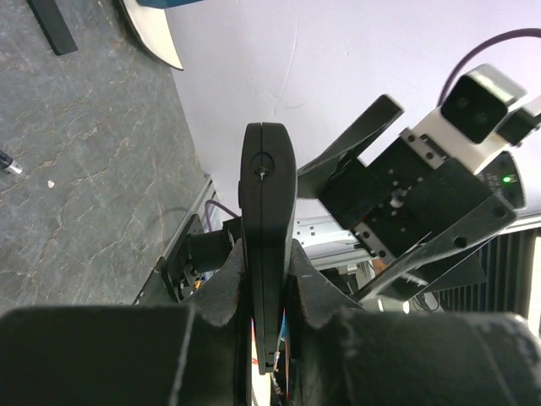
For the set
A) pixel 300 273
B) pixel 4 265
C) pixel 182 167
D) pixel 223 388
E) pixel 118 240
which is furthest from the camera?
pixel 182 167

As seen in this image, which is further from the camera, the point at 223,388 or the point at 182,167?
the point at 182,167

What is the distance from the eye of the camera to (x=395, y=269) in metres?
0.200

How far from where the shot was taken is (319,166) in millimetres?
237

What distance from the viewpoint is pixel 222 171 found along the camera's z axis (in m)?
0.805

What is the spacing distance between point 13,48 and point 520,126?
0.388 meters

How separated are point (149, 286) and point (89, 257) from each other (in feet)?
0.368

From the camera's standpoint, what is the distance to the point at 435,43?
2.292 feet

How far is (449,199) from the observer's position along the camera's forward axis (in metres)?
0.244

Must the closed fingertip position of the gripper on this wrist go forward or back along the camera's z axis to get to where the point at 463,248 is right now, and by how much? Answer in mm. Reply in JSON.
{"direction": "forward", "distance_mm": 65}

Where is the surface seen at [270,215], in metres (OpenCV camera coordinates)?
(-0.001, 0.003, 0.079)

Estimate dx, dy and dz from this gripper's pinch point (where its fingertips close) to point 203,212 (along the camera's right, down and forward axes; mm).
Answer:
(-148, -1, 538)

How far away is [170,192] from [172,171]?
5.0 cm

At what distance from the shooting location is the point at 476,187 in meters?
0.236

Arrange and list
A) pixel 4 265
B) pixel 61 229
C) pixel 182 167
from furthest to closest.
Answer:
pixel 182 167 → pixel 61 229 → pixel 4 265

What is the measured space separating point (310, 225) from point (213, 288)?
45.8 cm

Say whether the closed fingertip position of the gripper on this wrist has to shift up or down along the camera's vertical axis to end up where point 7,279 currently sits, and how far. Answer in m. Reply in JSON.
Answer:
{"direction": "down", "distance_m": 0.030}

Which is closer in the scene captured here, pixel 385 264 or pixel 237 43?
pixel 385 264

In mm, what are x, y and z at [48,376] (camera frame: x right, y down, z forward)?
(-21, 16, 30)

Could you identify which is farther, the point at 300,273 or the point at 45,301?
the point at 45,301

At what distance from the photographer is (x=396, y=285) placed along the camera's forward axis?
24.0 cm

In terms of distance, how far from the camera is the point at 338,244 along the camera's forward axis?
2.962ft

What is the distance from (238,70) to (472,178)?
589mm

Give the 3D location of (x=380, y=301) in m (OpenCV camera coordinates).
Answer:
(0.069, 0.064, 0.217)

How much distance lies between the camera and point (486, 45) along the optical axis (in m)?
0.688

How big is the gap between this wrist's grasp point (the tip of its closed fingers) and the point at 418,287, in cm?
14.9

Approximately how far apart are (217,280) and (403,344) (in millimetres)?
70
